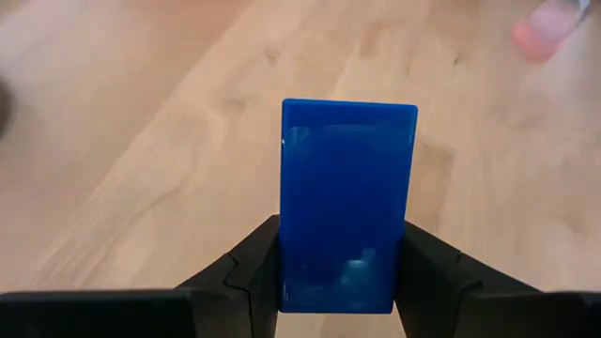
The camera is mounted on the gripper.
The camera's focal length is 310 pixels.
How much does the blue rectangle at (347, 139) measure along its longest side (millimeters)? 59mm
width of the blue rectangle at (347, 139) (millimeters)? 34mm
